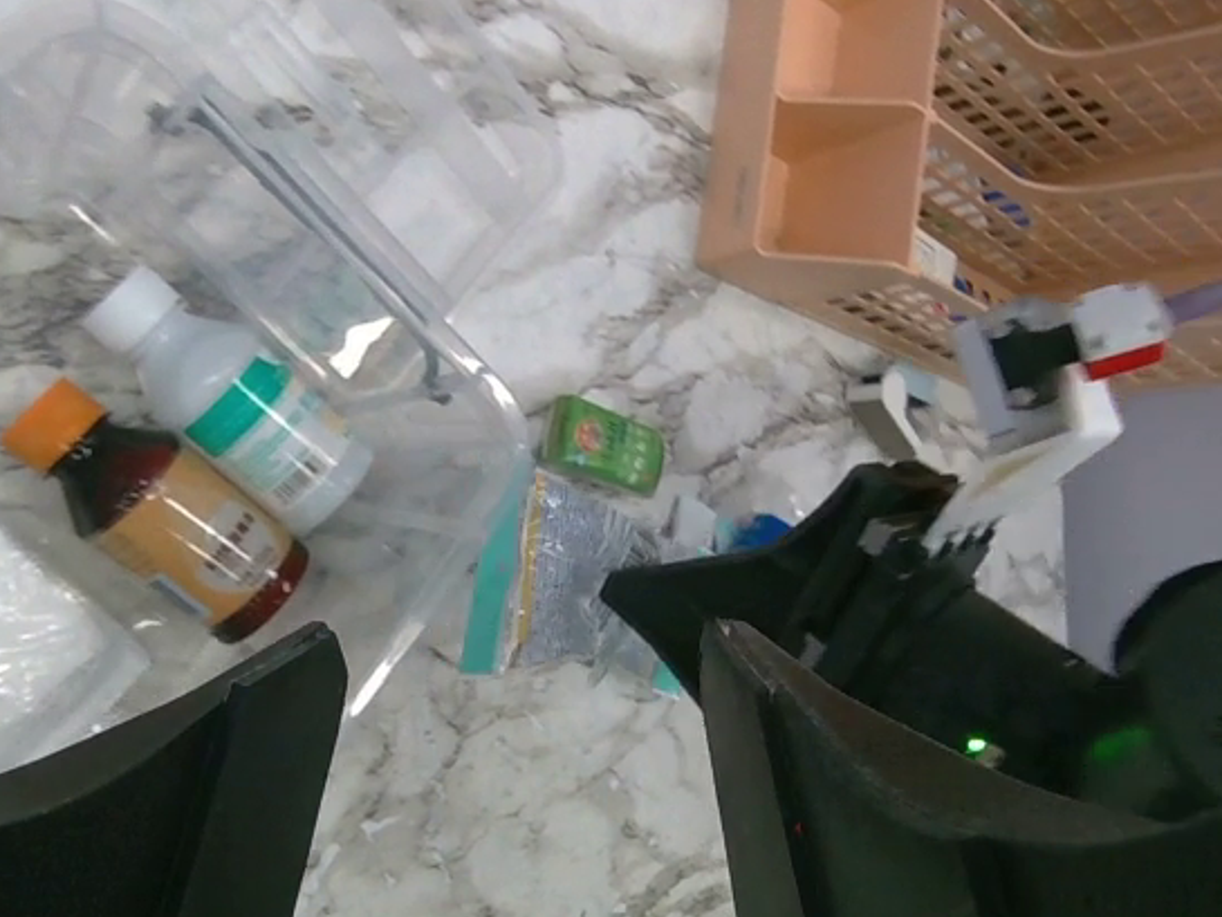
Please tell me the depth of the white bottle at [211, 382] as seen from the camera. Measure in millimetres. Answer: 285mm.
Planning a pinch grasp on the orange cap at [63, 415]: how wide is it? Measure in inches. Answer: 0.6in.
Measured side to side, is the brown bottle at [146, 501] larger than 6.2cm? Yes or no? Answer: No.
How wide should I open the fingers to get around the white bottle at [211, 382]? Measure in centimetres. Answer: 3.9cm.
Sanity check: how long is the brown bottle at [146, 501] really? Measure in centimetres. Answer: 9.7cm.
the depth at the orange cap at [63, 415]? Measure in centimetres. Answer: 26.7cm.
